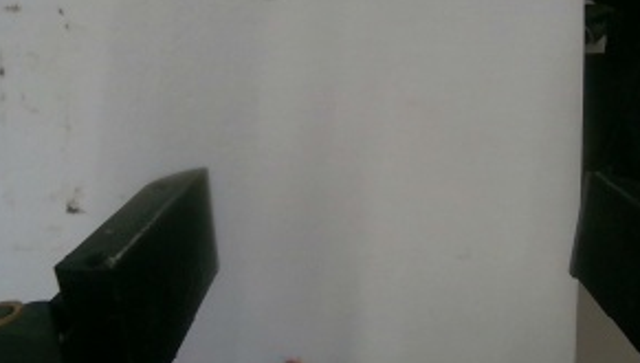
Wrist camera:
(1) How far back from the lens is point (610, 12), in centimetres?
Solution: 41.5 cm
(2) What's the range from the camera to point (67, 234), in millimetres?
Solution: 240 mm
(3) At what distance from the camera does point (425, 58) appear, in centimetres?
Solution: 23.6 cm
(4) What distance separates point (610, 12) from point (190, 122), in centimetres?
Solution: 39.3 cm
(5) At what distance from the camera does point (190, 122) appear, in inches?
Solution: 9.4 in
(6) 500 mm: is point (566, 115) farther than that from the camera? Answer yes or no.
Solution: no
